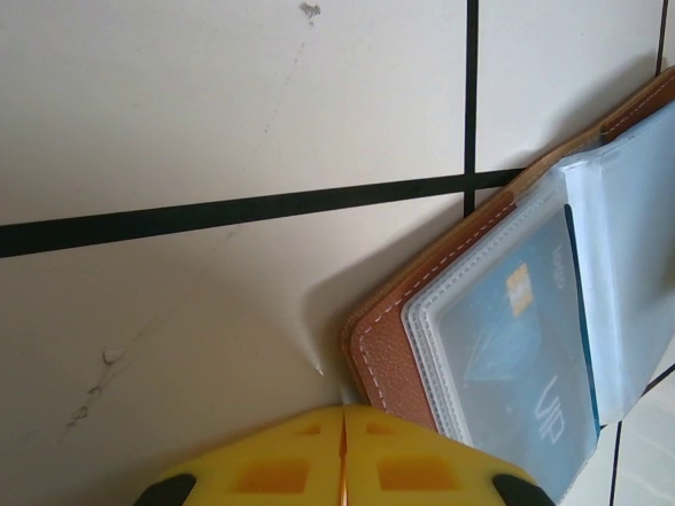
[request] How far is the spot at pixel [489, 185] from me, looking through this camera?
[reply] around 11.0 cm
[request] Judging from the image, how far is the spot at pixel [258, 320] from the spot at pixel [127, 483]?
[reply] around 3.2 cm
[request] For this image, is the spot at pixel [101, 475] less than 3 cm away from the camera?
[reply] no
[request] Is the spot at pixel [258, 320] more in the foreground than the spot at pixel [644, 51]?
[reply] yes
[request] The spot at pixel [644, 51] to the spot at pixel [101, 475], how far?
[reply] around 18.6 cm
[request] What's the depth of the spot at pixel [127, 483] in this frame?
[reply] around 6.9 cm
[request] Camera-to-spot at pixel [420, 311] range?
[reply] around 8.8 cm
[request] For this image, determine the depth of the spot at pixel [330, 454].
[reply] around 6.9 cm
